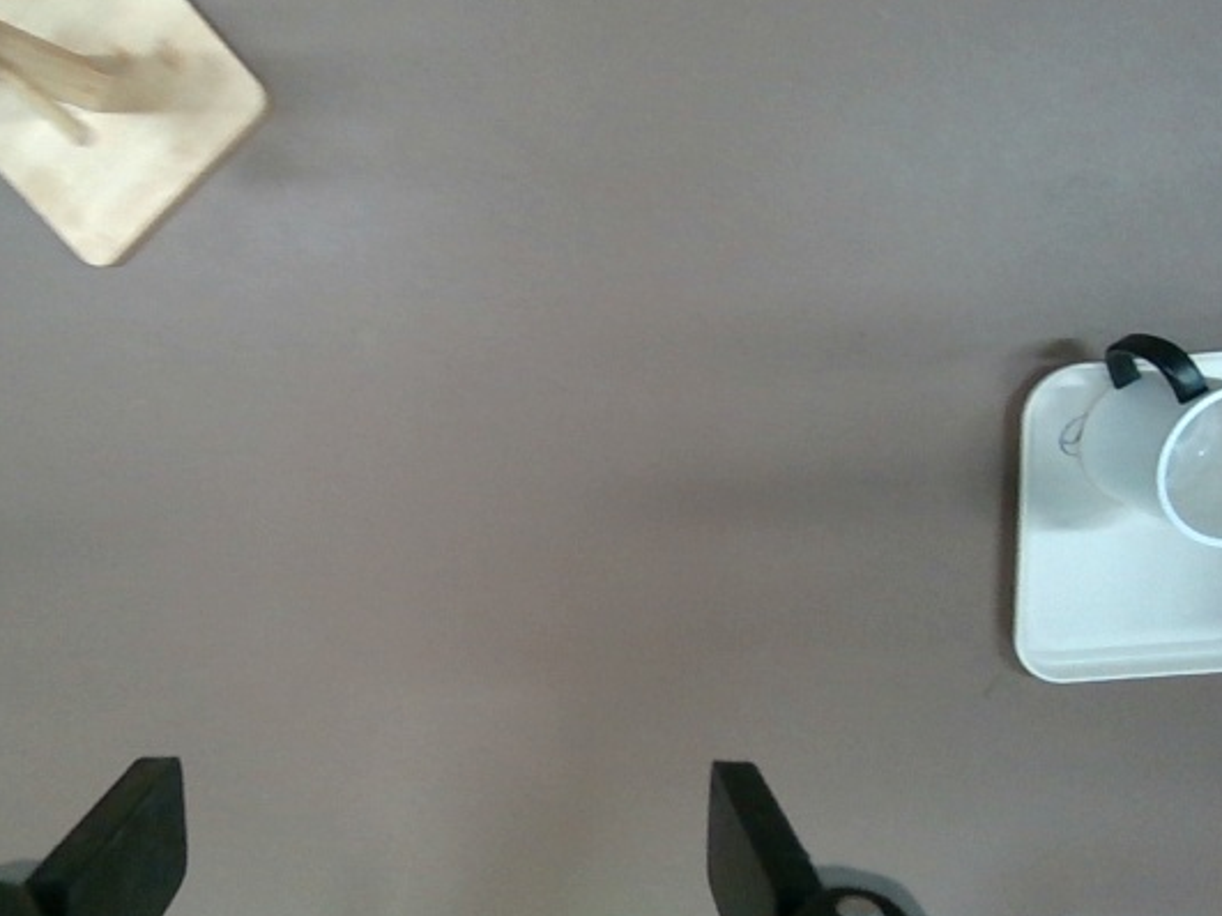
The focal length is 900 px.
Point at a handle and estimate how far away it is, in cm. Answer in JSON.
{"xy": [1167, 357], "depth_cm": 50.2}
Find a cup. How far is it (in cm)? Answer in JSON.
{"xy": [1156, 433], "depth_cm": 51.2}
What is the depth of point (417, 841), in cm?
66.9
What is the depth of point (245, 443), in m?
0.605
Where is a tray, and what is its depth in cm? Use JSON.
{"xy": [1121, 599], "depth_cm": 60.2}
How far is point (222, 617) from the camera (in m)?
0.635
